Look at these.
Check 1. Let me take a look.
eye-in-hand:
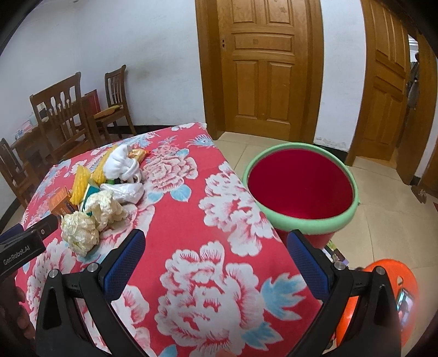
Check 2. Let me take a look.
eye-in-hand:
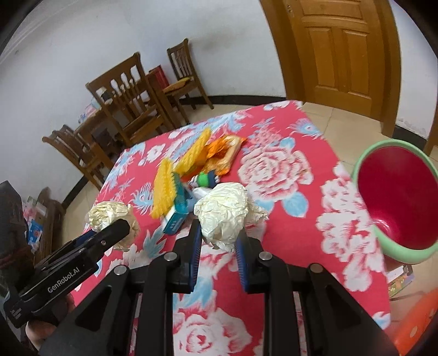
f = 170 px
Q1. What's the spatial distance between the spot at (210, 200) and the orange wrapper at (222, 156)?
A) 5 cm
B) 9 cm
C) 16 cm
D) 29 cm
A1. C

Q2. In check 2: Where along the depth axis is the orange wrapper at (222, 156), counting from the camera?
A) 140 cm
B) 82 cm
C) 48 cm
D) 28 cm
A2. D

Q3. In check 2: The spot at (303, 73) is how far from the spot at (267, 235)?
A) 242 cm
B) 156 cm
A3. B

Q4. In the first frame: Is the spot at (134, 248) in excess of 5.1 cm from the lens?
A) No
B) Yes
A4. B

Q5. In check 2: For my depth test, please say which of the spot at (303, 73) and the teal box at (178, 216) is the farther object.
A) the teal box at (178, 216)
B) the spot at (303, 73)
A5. B

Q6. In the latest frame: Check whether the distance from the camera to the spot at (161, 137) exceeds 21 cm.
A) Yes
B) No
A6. A

